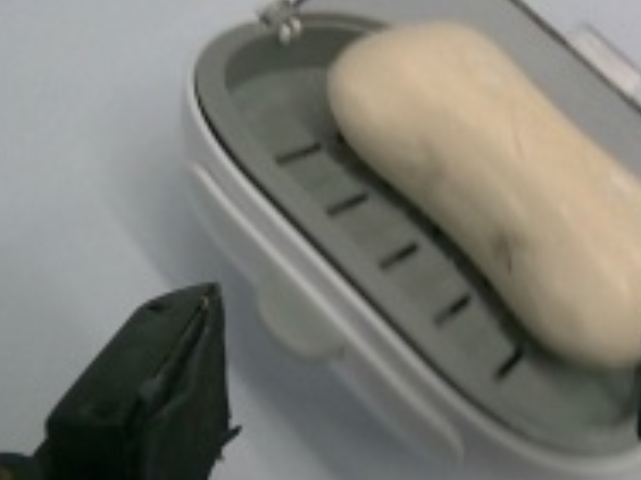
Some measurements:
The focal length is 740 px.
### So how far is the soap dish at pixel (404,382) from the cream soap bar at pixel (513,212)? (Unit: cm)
Around 4.3 cm

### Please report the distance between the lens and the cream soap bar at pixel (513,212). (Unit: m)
Around 0.152 m

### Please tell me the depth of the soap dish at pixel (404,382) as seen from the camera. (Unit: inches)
Around 5.5 in

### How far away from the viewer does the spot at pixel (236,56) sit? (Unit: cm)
Around 16.4 cm

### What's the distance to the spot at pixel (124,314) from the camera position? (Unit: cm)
Around 19.5 cm

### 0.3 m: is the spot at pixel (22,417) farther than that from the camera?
No

